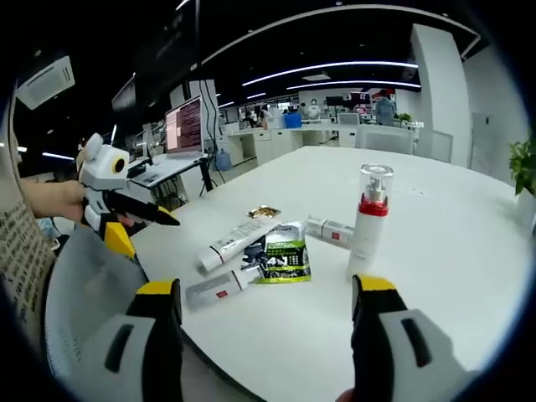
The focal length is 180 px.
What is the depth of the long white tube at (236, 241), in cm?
33.5
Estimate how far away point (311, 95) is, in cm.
484.2
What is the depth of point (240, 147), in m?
3.807
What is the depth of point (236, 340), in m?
0.167
